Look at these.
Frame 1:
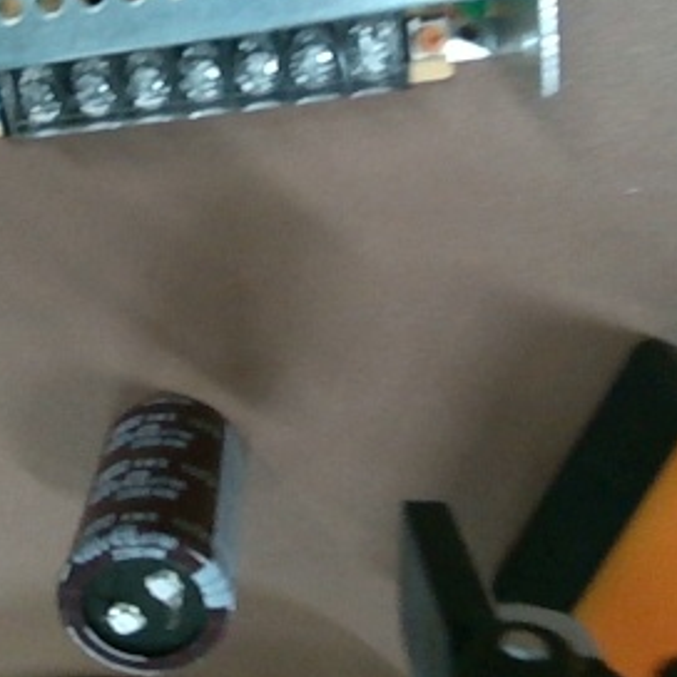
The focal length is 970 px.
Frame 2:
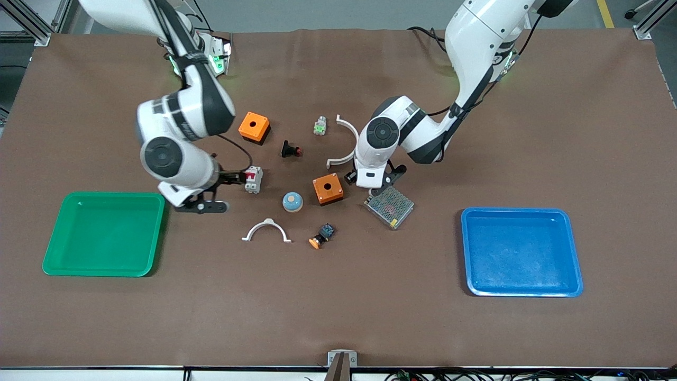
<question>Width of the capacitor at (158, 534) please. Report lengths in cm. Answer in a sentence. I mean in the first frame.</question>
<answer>The span of the capacitor at (158, 534) from edge to edge is 2.7 cm.</answer>
